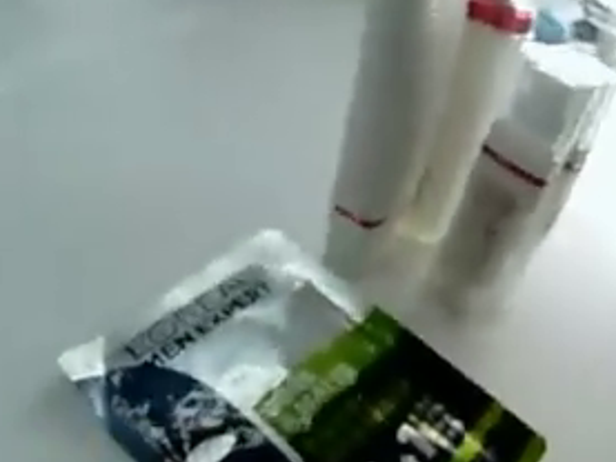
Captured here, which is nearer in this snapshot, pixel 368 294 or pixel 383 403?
pixel 383 403

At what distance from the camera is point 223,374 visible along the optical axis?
16.2 cm

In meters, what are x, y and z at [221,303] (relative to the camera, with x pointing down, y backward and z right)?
(0.029, -0.189, -0.035)

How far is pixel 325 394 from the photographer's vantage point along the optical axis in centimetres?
16.2

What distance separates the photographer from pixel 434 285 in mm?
209

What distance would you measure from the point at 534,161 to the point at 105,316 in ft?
0.566

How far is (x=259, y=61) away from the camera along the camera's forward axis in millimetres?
408

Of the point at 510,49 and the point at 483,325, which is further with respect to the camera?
the point at 483,325

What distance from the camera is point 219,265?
207mm

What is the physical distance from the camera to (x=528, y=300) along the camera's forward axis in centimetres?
22.5

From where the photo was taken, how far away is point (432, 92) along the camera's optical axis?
0.161 meters

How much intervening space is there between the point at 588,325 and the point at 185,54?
38.4 centimetres

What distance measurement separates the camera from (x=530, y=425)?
6.65 inches

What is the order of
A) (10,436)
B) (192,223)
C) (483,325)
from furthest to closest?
(192,223)
(483,325)
(10,436)

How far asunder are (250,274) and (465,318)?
0.329 ft

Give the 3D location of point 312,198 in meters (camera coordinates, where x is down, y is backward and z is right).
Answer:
(-0.017, -0.256, 0.003)

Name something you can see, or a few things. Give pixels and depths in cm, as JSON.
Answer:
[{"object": "flat sachet", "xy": [305, 443], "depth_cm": 14.6}, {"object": "tall white tube", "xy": [394, 65], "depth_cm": 14.8}, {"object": "red collar", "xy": [499, 12], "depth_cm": 16.5}]
